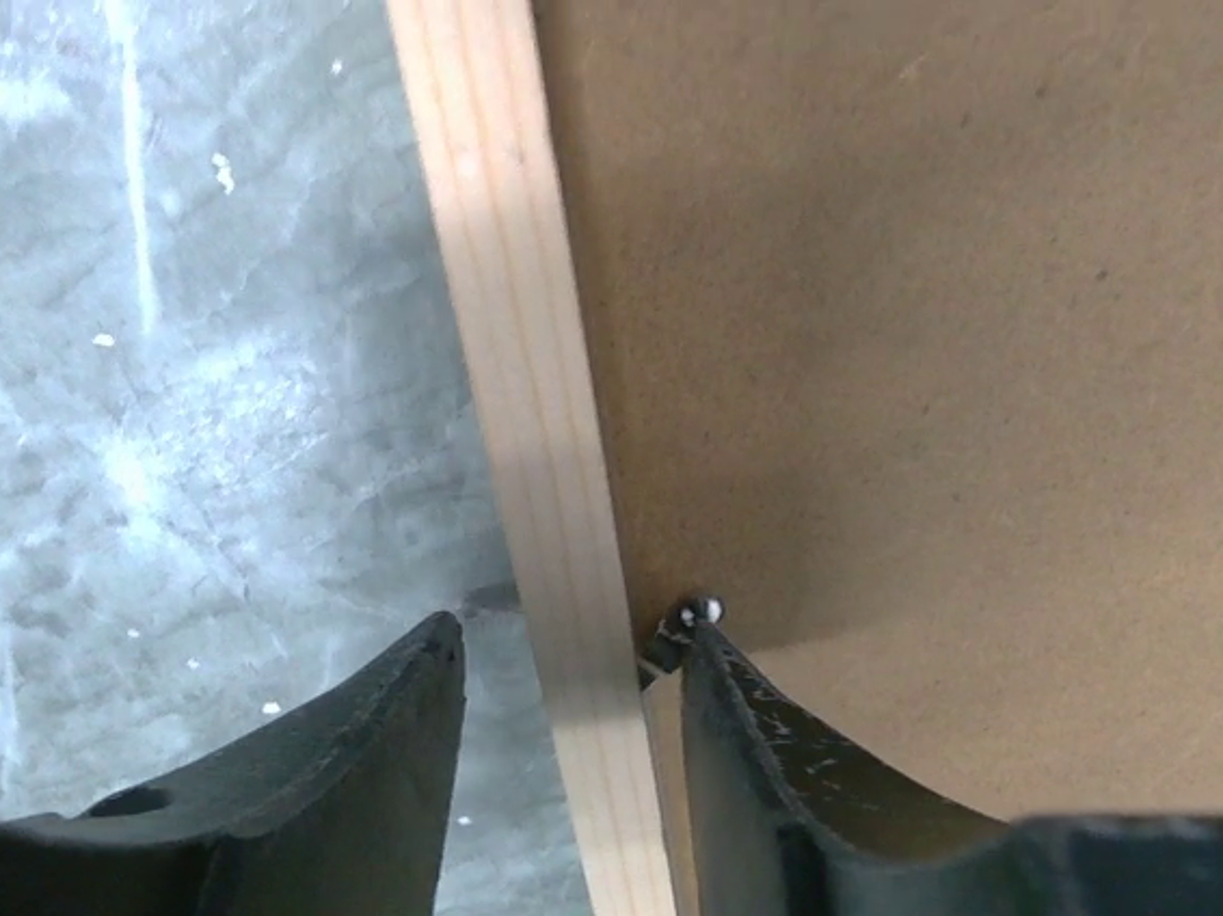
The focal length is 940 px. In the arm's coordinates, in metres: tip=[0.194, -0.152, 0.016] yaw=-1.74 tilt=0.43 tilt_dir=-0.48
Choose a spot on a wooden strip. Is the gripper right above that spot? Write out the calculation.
Wooden strip: at (461, 42)
Spot straight below the gripper: (570, 633)
Error right in the picture ≈ -0.013 m
Error up in the picture ≈ 0.085 m
Picture right, in the arm's axes = (cos(yaw), sin(yaw)) = (cos(-1.74), sin(-1.74)) = (-0.168, -0.986)
Picture up, in the arm's axes = (-sin(yaw), cos(yaw)) = (0.986, -0.168)
Move = error right × picture right + error up × picture up = -0.013 × (-0.168, -0.986) + 0.085 × (0.986, -0.168) = (0.086, -0.001) m
Target = tip + move = (0.194, -0.152) + (0.086, -0.001) = (0.280, -0.153) m
Distance to move = √(0.086² + (-0.001)²) = 0.086 m
Lined up (within 0.02 m)? 0.086 ≥ 0.02, so no
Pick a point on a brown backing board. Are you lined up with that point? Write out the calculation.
Brown backing board: at (1053, 271)
Spot straight below the gripper: (570, 633)
Error right in the picture ≈ 0.067 m
Error up in the picture ≈ 0.057 m
Picture right, in the arm's axes = (cos(yaw), sin(yaw)) = (cos(-1.74), sin(-1.74)) = (-0.168, -0.986)
Picture up, in the arm's axes = (-sin(yaw), cos(yaw)) = (0.986, -0.168)
Move = error right × picture right + error up × picture up = 0.067 × (-0.168, -0.986) + 0.057 × (0.986, -0.168) = (0.045, -0.076) m
Target = tip + move = (0.194, -0.152) + (0.045, -0.076) = (0.239, -0.228) m
Distance to move = √(0.045² + (-0.076)²) = 0.088 m
Lined up (within 0.02 m)? 0.088 ≥ 0.02, so no
